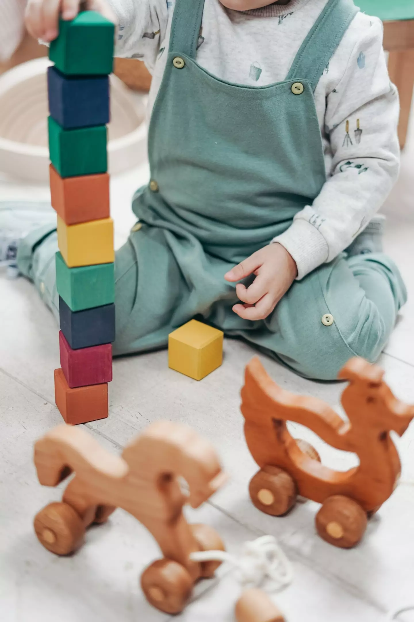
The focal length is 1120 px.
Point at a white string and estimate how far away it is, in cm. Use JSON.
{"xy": [256, 561], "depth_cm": 85.0}
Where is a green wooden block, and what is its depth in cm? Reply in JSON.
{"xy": [84, 45], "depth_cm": 83.7}
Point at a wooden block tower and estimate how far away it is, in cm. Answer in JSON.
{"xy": [82, 212], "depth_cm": 90.6}
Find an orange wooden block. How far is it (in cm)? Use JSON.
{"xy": [80, 196], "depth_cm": 89.8}
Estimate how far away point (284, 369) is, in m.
1.130
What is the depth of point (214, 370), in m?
1.114
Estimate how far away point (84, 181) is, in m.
0.893
